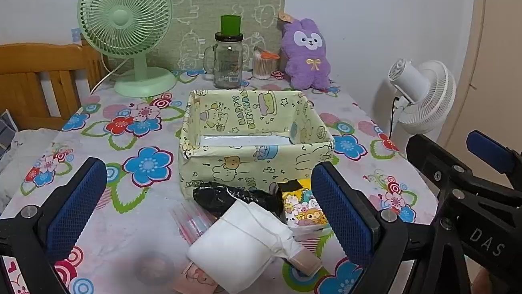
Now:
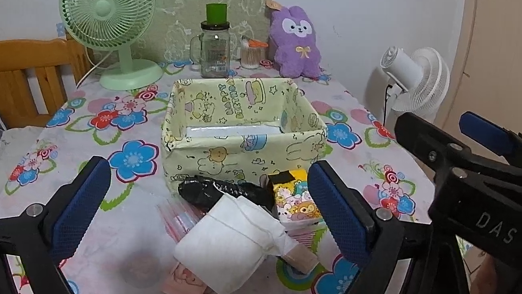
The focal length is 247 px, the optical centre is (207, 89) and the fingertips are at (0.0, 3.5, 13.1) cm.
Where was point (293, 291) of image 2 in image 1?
[297, 292]
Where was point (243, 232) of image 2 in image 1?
[254, 235]
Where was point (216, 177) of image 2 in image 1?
[229, 184]
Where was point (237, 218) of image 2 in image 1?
[248, 222]
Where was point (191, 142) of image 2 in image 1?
[208, 151]
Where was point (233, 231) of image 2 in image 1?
[244, 234]
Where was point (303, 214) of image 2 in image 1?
[309, 220]
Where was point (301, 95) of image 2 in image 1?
[311, 107]
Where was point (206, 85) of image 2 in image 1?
[221, 96]
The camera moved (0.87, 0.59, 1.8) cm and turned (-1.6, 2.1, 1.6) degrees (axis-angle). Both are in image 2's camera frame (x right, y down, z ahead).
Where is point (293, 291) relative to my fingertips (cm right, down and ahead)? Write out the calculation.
Match in image 1: (297, 292)
Lens distortion: too large to triangulate
Depth by eye: about 17.5 cm
Right of the camera: about 8.7 cm
Down from the camera: about 20.4 cm
From the fingertips = (right, down, depth) - fingertips = (8.7, 20.4, 17.5) - (0.0, 3.5, 13.1) = (8.7, 16.9, 4.4) cm
If I closed now, would that point be between the fingertips? no
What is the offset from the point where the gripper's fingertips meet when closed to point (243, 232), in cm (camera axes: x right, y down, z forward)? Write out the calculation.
Match in image 1: (254, 235)
Lens distortion: too large to triangulate
Depth by eye: about 19.4 cm
Right of the camera: about 3.3 cm
Down from the camera: about 12.8 cm
From the fingertips = (right, down, depth) - fingertips = (3.3, 12.8, 19.4) - (0.0, 3.5, 13.1) = (3.3, 9.3, 6.3) cm
If I closed now, would that point be between the fingertips? no
